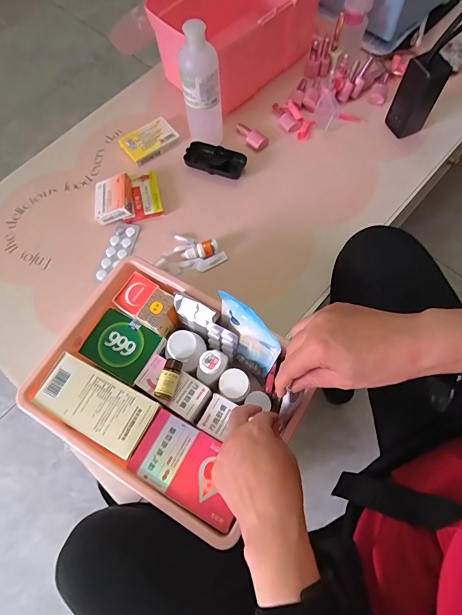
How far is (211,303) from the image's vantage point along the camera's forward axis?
488 mm

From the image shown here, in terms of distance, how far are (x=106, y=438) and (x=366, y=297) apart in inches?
15.25

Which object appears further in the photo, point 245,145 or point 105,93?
point 105,93

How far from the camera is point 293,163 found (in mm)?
689

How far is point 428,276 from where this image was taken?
1.620 ft

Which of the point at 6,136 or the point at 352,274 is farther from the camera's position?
the point at 6,136

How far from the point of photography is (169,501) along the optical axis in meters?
0.406

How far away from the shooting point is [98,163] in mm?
717

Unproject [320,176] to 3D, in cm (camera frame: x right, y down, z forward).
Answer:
(16.3, -23.8, 68.0)

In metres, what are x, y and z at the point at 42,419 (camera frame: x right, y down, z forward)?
(-0.219, 0.130, 0.435)

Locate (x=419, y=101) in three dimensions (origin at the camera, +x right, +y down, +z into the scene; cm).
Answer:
(32.3, -35.2, 63.9)

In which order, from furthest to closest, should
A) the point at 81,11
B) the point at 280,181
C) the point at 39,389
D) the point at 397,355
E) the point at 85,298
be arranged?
1. the point at 81,11
2. the point at 280,181
3. the point at 85,298
4. the point at 39,389
5. the point at 397,355

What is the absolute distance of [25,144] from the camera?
122.2cm

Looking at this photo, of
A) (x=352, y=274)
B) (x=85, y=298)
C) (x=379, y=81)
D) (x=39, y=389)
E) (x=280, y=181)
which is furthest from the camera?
(x=379, y=81)

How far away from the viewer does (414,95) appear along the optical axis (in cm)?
62.9

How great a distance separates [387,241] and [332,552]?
371mm

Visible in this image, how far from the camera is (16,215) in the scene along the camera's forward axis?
2.217 ft

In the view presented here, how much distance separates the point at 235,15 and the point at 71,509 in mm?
1154

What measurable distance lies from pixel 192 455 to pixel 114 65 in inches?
56.74

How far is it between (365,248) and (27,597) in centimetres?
91.0

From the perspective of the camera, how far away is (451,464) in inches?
14.27

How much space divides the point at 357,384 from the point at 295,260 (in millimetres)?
344
